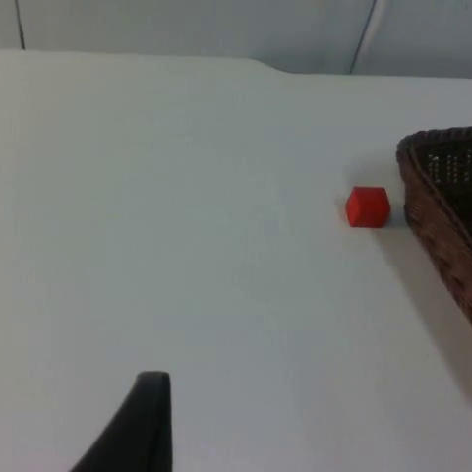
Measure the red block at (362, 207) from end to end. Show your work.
True size ≈ 3.8 cm
Endpoints: (346, 207), (389, 207)
Size in the image = 389 - 346 = 43 px
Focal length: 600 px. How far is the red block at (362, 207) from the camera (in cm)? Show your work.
Distance = focal length * true size / size in the image = 600 * 3.8 / 43 = 53.0 cm
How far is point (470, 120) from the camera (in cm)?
69.3
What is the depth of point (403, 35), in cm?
73.1
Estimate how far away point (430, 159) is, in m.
0.563
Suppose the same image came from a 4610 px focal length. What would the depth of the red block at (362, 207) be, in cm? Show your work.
Distance = focal length * true size / size in the image = 4610 * 3.8 / 43 = 407.4 cm
